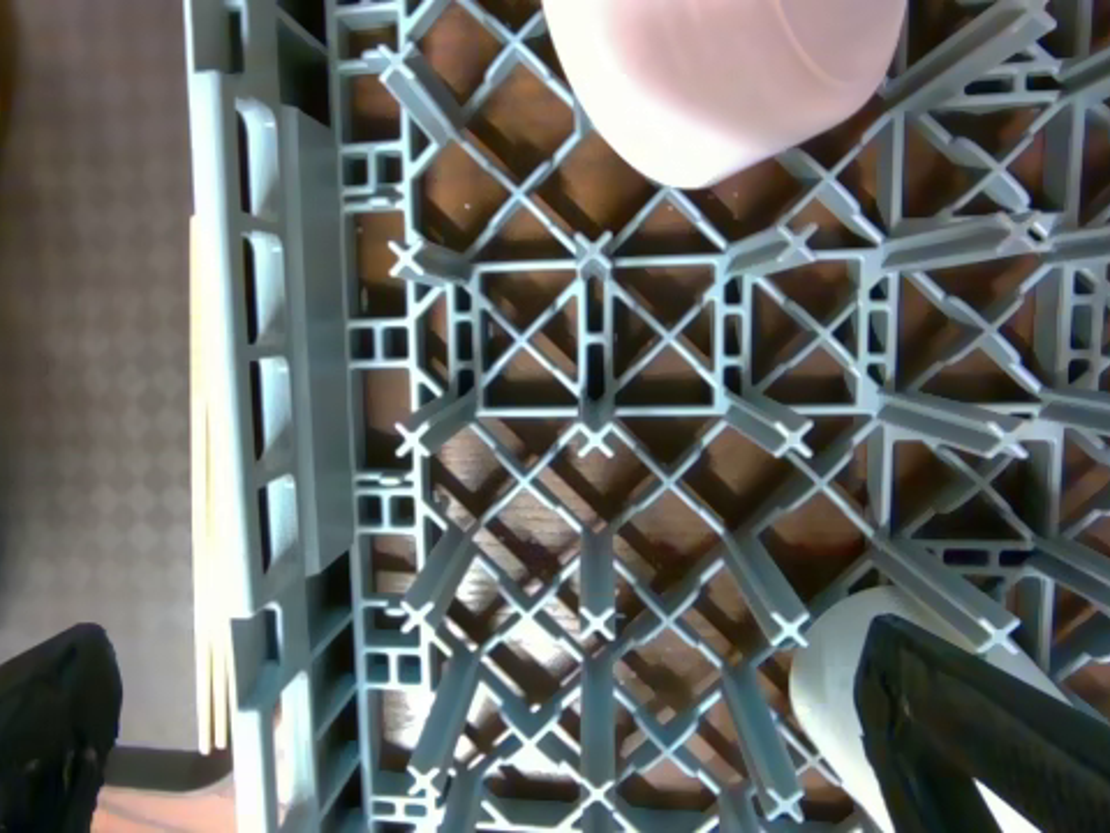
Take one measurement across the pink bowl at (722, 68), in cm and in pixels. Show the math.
Real size ≈ 8.1 cm
Opposite edges: (574, 94), (872, 94)
Size in the image = 872 − 574 = 298 px
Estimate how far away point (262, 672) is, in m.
0.24
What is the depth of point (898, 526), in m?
0.28
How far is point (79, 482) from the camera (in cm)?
33.9
